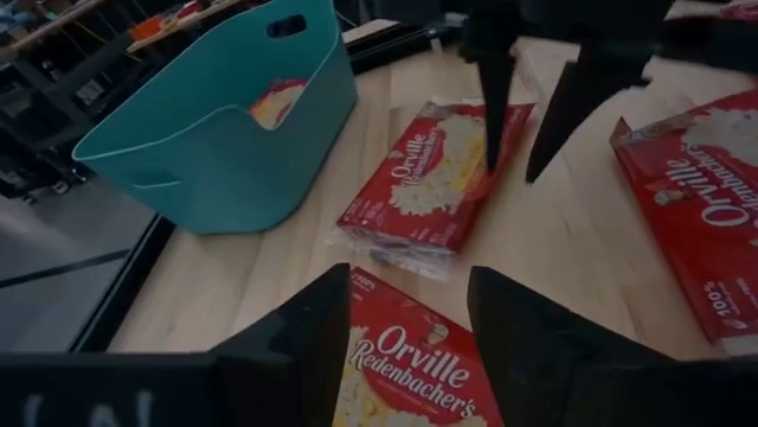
What side-to-side motion aligns the claw with the bin located at 222,172?
(A) left 131 millimeters
(B) right 131 millimeters
Answer:
A
wrist camera vertical offset from the tool axis to the popcorn bag located at 415,377
(A) up 85 millimeters
(B) down 85 millimeters
Answer:
B
Please report the distance between the lens and the bin located at 222,172.
(A) 183 millimeters
(B) 289 millimeters
Answer:
B
